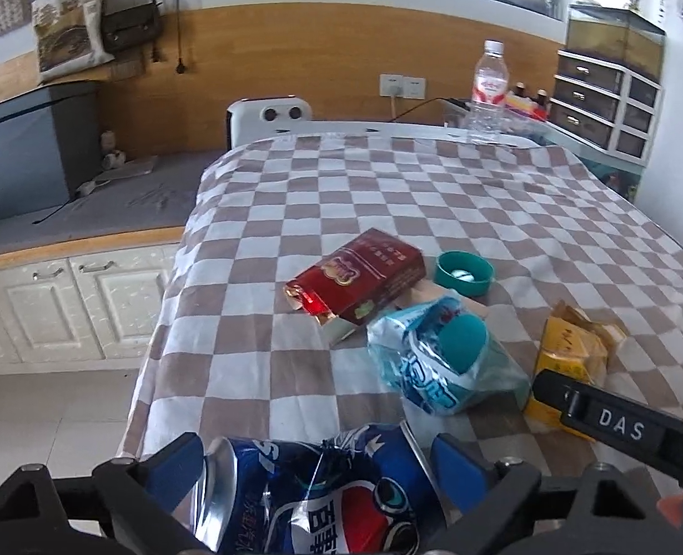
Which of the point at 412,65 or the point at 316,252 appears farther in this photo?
the point at 412,65

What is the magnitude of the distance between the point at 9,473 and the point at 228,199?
1.082 m

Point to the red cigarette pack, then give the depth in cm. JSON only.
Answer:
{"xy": [357, 277], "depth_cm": 26.9}

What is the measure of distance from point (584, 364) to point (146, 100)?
148.7 centimetres

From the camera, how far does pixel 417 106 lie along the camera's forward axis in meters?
1.416

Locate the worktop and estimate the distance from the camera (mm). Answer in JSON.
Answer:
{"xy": [430, 194], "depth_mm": 500}

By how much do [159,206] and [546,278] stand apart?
93.4 centimetres

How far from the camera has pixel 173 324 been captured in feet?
0.906

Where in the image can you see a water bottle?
(488, 94)

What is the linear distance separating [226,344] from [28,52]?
158.9cm

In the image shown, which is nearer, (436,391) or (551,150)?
(436,391)

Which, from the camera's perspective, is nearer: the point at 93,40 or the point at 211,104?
the point at 93,40

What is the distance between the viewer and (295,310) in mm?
292

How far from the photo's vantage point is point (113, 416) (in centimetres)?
102.8

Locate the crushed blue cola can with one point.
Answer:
[319,499]

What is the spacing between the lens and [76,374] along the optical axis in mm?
1155

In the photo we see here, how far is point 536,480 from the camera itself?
8.1 cm

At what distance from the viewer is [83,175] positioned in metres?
1.117

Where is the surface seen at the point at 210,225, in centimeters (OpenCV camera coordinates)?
(-13.2, -5.6, 40.9)

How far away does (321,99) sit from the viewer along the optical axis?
1369 millimetres

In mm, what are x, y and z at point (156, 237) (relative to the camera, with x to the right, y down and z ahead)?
(-439, -108, 928)
